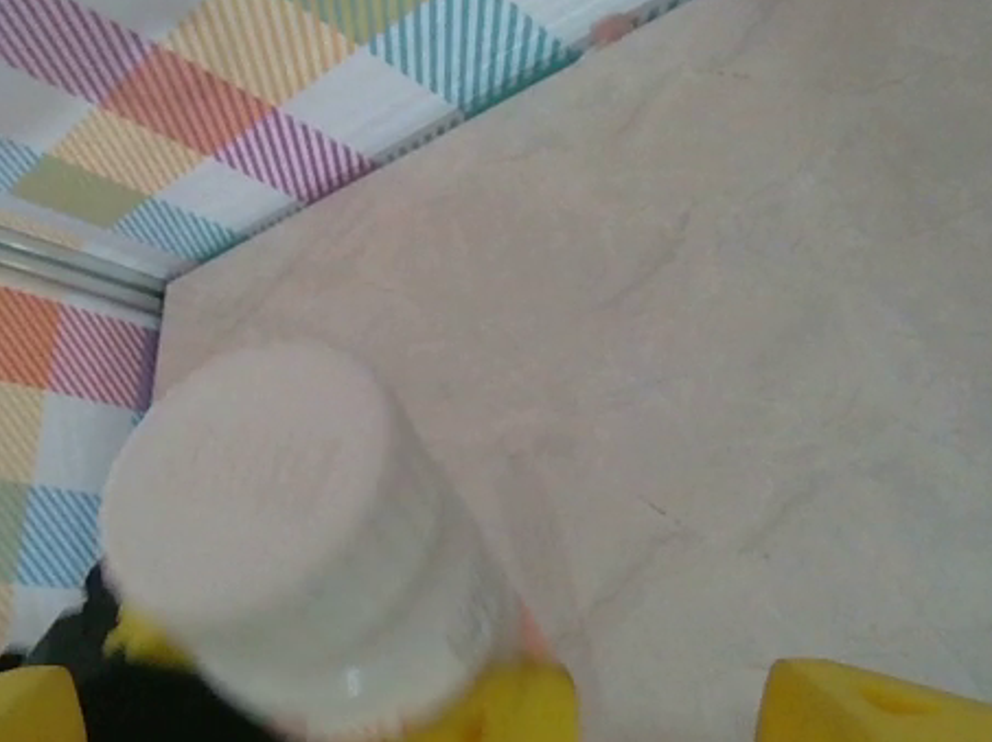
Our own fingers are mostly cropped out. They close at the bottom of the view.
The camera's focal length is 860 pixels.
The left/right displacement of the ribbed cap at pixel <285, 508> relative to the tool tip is 1.5 cm to the left.
